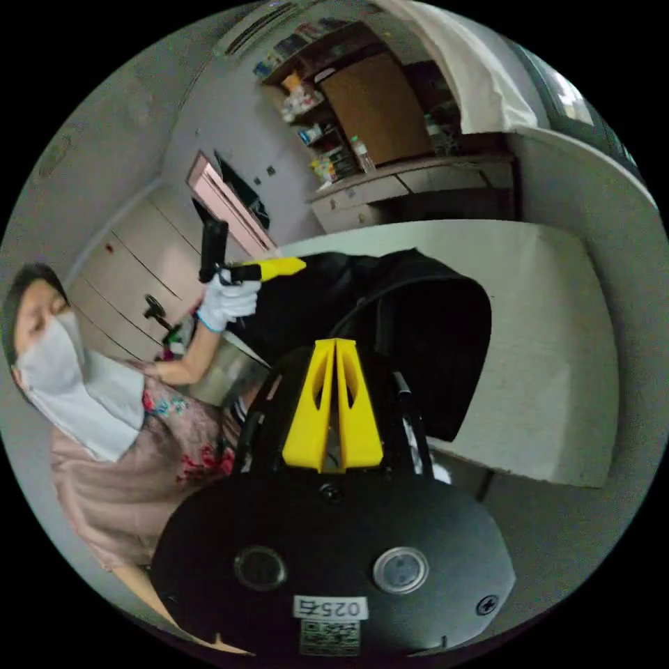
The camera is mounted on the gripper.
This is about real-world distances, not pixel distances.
dist point x=191, y=191 to point x=249, y=195? No need to be exact. Don't use digits.
Five feet
depth from camera for point x=235, y=185
No need to be exact. Don't use digits.
Seven feet
Work out how far point x=191, y=191 is from the camera's viewpoint. No need to be exact. Don't use digits.
Eight feet
Camera-to-point x=266, y=221 range? No need to be exact. Don't use digits.
Nine feet
i need the depth for point x=301, y=199
No need to be exact. Don't use digits.
Seven feet
Give the depth of point x=249, y=195 relative to the camera. No need to be exact. Don't use digits.
Seven feet
